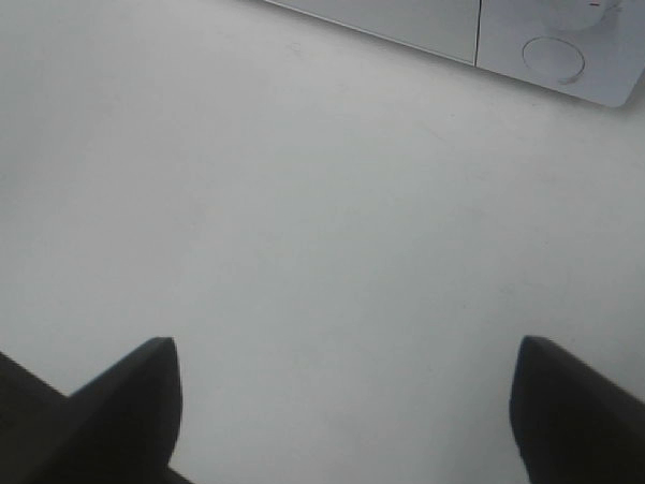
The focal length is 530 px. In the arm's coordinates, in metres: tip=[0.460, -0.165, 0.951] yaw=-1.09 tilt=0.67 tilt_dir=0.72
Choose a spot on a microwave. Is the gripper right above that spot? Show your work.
Microwave: pixel (585, 48)
Going straight down, the gripper lands at: (398, 386)
Error right in the picture: about 0.110 m
Error up in the picture: about 0.180 m
Picture right, in the arm's axes = (cos(yaw), sin(yaw)) = (cos(-1.09), sin(-1.09)) = (0.462, -0.887)
Picture up, in the arm's axes = (-sin(yaw), cos(yaw)) = (0.887, 0.462)
Move = error right * picture right + error up * picture up = 0.110 * (0.462, -0.887) + 0.180 * (0.887, 0.462) = (0.210, -0.014) m
New position = tip + move = (0.460, -0.165) + (0.210, -0.014) = (0.670, -0.179) m
Length of the move = sqrt(0.210^2 + (-0.014)^2) = 0.210 m
Lined up (within 0.02 m)? 0.210 >= 0.02, so no
